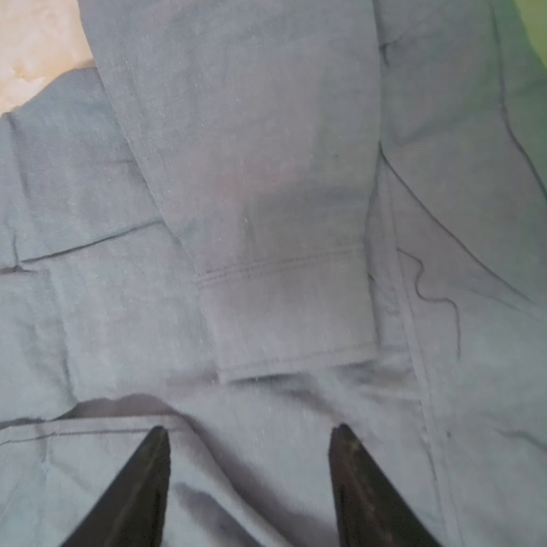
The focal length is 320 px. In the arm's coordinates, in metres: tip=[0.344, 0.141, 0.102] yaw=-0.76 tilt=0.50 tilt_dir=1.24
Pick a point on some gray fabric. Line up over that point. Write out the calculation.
Gray fabric: at (496, 408)
Spot straight below the gripper: (275, 360)
Error right in the picture ≈ 0.109 m
Error up in the picture ≈ -0.019 m
Picture right, in the arm's axes = (cos(yaw), sin(yaw)) = (cos(-0.76), sin(-0.76)) = (0.725, -0.689)
Picture up, in the arm's axes = (-sin(yaw), cos(yaw)) = (0.689, 0.725)
Move = error right × picture right + error up × picture up = 0.109 × (0.725, -0.689) + (-0.019) × (0.689, 0.725) = (0.066, -0.089) m
New position = tip + move = (0.344, 0.141) + (0.066, -0.089) = (0.410, 0.052) m
Length of the move = √(0.066² + (-0.089)²) = 0.111 m
Already lined up (within 0.02 m)? 0.111 ≥ 0.02, so no
